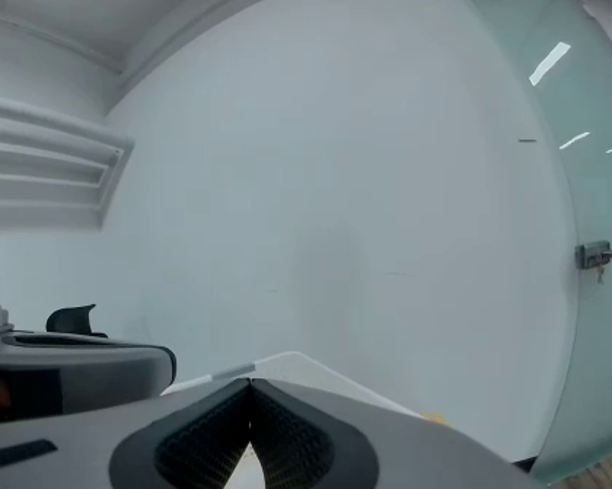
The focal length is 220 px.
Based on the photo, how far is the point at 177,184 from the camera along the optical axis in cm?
98.1

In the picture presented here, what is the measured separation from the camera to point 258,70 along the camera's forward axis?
0.886 m

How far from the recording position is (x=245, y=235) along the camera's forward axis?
0.889 meters

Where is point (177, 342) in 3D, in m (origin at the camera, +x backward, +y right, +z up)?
(-0.978, -0.679, -0.530)

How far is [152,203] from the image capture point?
102.4 centimetres

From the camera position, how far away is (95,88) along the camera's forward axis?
1113 millimetres

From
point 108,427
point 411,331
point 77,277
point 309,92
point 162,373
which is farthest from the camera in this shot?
point 77,277

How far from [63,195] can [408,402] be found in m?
2.232

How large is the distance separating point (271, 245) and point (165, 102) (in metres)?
1.082

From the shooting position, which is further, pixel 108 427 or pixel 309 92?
pixel 309 92

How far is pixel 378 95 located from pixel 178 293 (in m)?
1.241

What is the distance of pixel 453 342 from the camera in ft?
2.311

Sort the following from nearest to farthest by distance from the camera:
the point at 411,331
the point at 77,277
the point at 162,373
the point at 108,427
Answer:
the point at 108,427, the point at 162,373, the point at 411,331, the point at 77,277

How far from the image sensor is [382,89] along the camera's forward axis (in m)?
0.774

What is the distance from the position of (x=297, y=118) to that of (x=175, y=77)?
0.868 meters

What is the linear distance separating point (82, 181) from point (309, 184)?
5.233ft

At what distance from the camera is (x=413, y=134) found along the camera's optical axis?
75.3cm

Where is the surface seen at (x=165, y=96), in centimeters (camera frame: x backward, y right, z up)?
(-102.0, -76.7, 90.9)

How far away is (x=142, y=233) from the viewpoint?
104.2cm

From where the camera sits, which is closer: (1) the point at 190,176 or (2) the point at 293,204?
(2) the point at 293,204

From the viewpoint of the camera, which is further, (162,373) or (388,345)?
(388,345)

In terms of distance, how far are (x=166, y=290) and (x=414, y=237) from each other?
1.151 m

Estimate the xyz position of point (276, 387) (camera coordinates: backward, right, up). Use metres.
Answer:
(-0.089, -0.011, -0.066)
